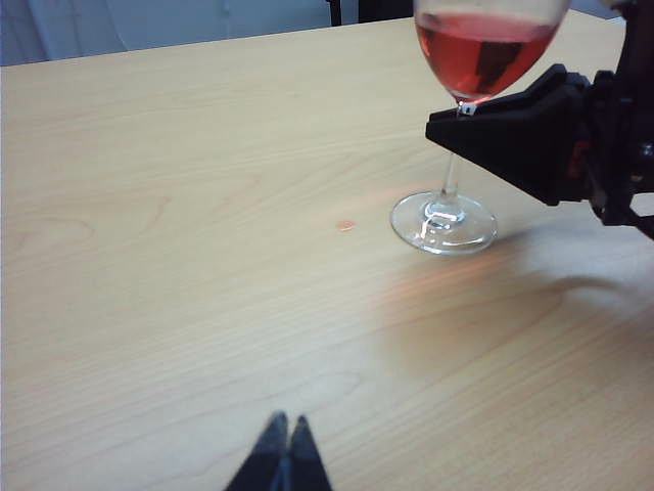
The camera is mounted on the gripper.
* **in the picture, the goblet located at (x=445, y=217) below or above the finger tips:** above
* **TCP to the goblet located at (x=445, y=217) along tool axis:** 241 millimetres
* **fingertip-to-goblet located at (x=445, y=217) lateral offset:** right by 86 millimetres
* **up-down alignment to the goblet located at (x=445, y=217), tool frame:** down by 65 millimetres
